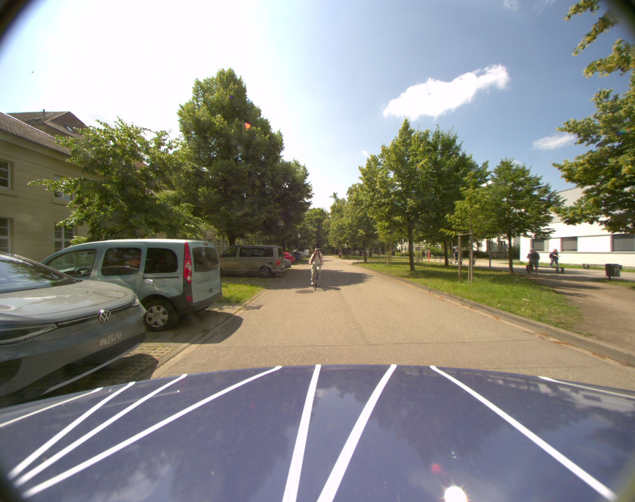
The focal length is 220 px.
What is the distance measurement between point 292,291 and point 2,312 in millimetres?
7638

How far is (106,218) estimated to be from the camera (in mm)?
8300

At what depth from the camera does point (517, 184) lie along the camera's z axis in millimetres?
12939

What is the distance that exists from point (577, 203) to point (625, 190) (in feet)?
4.86

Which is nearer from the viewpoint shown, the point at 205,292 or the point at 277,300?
the point at 205,292

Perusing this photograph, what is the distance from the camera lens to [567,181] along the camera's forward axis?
29.5 feet

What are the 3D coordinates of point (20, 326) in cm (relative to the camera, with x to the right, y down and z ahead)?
(-283, 69, 212)

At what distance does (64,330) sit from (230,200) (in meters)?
13.5

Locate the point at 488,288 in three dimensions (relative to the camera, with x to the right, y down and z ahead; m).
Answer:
(5.80, 1.19, 7.64)

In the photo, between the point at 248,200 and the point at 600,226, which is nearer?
the point at 600,226

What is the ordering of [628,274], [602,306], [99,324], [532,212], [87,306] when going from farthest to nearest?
[628,274], [532,212], [602,306], [87,306], [99,324]

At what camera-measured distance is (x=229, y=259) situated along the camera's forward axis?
13.4m

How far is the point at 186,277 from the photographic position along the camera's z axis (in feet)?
14.5

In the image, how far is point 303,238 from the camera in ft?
129

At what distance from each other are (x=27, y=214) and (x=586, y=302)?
1023 inches

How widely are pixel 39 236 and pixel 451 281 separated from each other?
2347cm

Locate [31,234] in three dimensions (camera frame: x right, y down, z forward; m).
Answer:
(-17.02, -1.11, 13.23)

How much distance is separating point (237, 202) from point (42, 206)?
12.0 metres

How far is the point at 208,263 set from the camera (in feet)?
16.9

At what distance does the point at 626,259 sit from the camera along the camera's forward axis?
715 inches

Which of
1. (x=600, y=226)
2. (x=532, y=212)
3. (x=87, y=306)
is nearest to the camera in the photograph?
(x=87, y=306)

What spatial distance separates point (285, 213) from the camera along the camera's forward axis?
59.0ft
